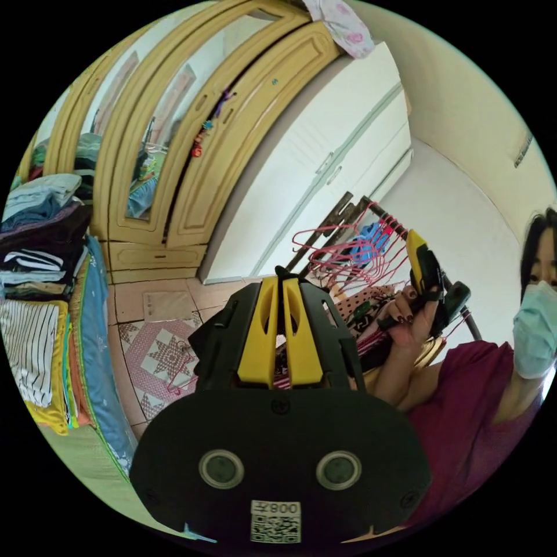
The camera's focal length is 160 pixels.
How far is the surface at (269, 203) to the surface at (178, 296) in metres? 1.31 m
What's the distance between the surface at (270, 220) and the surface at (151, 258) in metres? 1.25 m
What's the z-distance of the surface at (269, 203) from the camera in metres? 1.48 m
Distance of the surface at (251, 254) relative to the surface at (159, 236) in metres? 1.05 m
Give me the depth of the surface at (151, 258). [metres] 1.20 m
